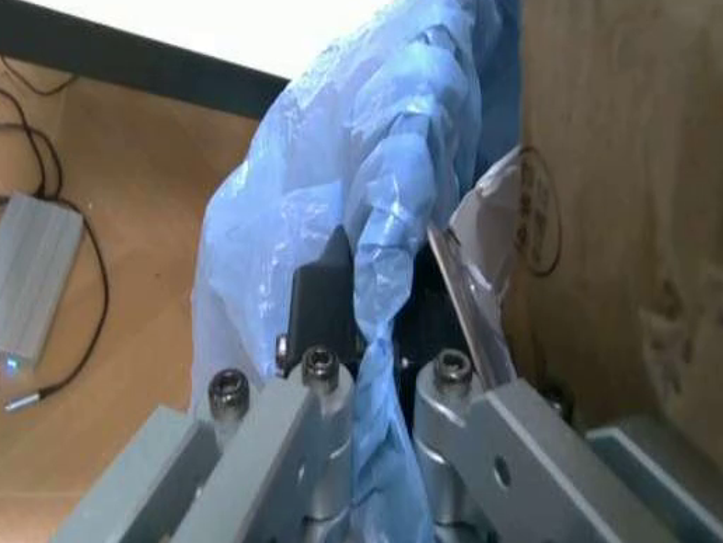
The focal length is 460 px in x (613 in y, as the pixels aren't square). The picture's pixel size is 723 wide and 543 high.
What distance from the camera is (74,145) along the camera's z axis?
96.2 centimetres

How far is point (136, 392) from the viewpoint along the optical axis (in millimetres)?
836

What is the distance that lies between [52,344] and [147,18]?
766 millimetres

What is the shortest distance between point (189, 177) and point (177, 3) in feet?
2.951

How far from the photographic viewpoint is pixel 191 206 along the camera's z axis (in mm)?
1041

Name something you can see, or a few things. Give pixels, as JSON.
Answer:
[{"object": "trash bin", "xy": [341, 195]}]

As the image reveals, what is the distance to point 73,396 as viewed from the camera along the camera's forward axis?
2.563 feet

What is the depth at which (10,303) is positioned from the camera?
29.78 inches

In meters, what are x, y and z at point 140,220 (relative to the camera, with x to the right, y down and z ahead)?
(-0.494, -0.084, 0.970)

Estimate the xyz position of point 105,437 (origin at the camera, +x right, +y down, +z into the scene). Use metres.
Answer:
(-0.463, 0.225, 0.784)

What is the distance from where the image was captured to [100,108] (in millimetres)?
1027

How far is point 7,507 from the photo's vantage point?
26.88 inches

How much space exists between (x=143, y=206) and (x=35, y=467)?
44.8 centimetres

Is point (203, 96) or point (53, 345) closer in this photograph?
point (203, 96)

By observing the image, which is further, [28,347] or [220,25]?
[28,347]

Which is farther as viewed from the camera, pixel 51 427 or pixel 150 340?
pixel 150 340

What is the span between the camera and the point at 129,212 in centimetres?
96.5

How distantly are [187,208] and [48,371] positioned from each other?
1.279ft
